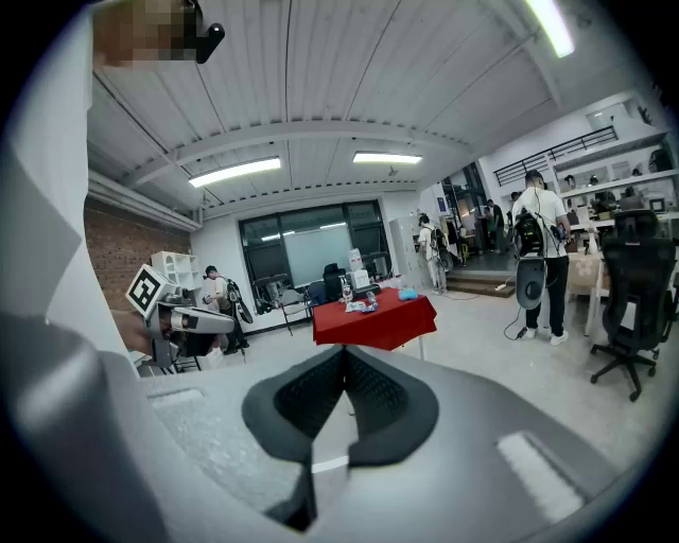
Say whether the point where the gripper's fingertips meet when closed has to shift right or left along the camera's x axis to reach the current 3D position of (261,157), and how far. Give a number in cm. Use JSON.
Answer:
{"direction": "left", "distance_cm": 121.9}

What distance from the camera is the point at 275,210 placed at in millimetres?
3591

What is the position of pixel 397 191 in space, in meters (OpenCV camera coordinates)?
(1.603, -2.204, 4.249)

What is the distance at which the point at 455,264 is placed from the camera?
165.90 inches

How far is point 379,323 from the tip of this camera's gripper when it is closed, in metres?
0.996

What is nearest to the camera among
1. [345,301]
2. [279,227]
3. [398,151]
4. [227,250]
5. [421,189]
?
[345,301]

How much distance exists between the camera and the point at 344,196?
385.2cm

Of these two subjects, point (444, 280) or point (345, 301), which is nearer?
point (345, 301)

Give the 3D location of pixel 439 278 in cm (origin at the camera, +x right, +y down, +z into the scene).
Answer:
(214.3, 24.0, 318.9)

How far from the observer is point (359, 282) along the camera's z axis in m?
3.437

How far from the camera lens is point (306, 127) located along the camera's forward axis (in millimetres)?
1572

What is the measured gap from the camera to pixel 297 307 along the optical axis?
11.038 feet

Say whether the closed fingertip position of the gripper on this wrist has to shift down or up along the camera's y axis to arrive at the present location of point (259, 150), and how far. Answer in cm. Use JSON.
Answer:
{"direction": "up", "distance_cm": 174.1}

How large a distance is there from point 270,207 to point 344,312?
10.627ft

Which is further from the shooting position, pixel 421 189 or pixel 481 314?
pixel 421 189

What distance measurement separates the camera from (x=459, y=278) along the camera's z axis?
11.135 ft

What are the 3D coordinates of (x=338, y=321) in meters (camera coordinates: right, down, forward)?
(-0.019, 0.364, 1.037)

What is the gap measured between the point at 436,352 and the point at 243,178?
3877 millimetres

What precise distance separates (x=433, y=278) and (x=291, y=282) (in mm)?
3271

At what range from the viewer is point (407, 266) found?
12.151 feet

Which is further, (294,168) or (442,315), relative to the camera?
(294,168)

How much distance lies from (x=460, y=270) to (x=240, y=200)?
18.321 feet

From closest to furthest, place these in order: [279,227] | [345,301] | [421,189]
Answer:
[345,301] → [279,227] → [421,189]

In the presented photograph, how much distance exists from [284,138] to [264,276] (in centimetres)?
300.2

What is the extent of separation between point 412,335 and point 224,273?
3.751 meters

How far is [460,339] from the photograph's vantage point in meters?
1.531

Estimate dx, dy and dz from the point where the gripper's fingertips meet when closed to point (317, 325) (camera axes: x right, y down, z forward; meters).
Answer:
(-0.158, 0.341, 0.944)
